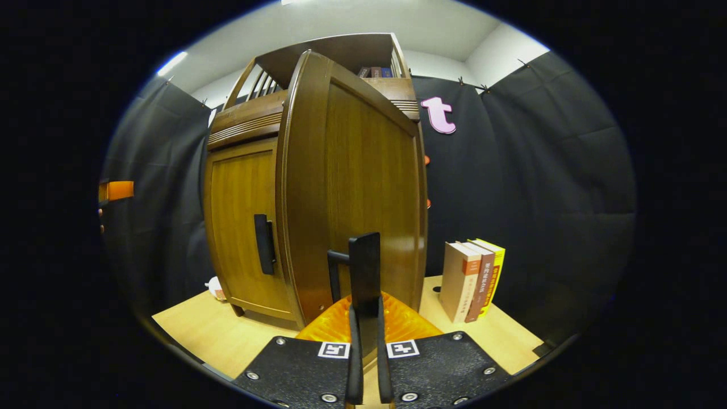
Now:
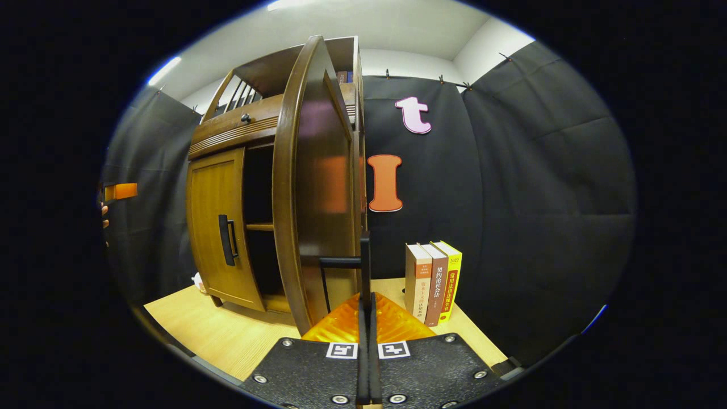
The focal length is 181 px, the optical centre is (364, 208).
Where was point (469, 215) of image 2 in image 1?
[492, 214]
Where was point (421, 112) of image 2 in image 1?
[446, 113]
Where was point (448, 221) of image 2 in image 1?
[475, 220]
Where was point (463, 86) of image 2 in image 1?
[481, 88]
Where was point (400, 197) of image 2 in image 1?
[429, 196]
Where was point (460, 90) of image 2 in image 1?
[478, 91]
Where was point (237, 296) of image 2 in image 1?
[267, 306]
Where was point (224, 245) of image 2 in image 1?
[261, 249]
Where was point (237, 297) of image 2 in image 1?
[267, 307]
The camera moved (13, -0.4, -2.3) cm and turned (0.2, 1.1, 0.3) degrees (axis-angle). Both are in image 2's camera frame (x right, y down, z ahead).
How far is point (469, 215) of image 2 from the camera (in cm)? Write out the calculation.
In image 1: (492, 214)
Lens distortion: too large to triangulate
Depth by eye ≈ 89.8 cm
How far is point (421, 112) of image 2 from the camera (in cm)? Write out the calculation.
In image 1: (446, 113)
Lens distortion: too large to triangulate
Depth by eye ≈ 90.9 cm
